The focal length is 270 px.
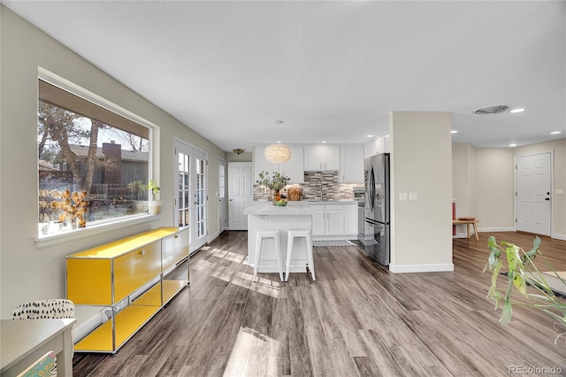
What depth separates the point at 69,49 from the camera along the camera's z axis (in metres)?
2.15

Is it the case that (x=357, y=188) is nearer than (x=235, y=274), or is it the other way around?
(x=235, y=274)

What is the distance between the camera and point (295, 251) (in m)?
3.98

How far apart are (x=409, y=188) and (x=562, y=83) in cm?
192

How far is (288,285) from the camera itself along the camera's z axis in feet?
11.3

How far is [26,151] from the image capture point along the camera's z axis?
180 centimetres

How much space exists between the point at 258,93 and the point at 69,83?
1.75m

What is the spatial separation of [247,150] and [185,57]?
523cm

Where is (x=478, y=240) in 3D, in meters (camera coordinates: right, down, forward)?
(4.47, 1.18, 6.13)

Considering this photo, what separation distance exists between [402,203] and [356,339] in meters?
2.27

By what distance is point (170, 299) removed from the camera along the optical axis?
2.97 metres

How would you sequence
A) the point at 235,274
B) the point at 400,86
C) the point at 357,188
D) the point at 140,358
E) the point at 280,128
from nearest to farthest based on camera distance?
the point at 140,358, the point at 400,86, the point at 235,274, the point at 280,128, the point at 357,188

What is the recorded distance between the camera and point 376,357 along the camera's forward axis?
1995 millimetres

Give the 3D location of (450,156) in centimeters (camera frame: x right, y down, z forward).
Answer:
(248, -48, 397)

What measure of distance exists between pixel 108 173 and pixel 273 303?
220cm

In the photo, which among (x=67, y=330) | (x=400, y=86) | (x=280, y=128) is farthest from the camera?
(x=280, y=128)

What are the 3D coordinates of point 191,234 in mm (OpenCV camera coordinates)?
(-1672, 832, 4910)

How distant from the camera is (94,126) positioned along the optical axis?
2572 millimetres

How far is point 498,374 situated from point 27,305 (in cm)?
291

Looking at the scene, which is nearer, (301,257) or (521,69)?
(521,69)

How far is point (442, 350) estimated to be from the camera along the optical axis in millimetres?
2076

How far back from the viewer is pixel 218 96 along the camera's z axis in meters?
3.22
